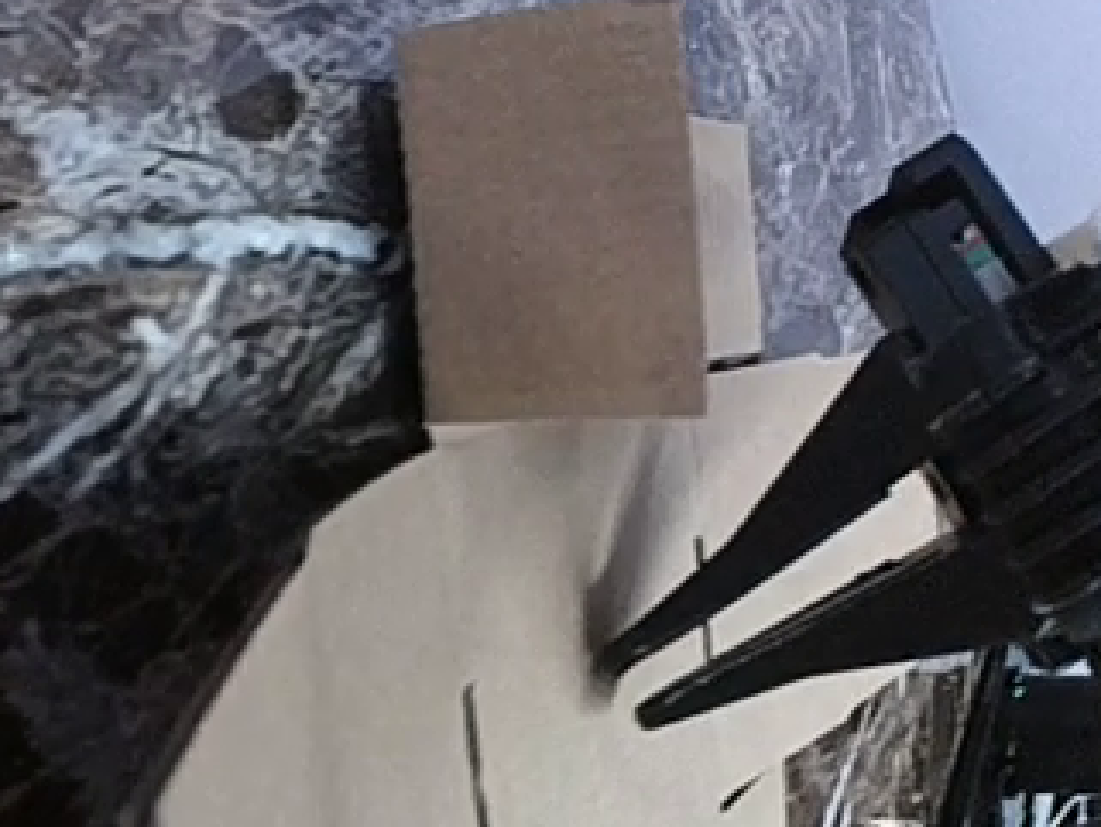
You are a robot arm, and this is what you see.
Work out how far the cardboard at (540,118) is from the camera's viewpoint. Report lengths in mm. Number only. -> 154
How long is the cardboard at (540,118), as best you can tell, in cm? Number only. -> 5.6
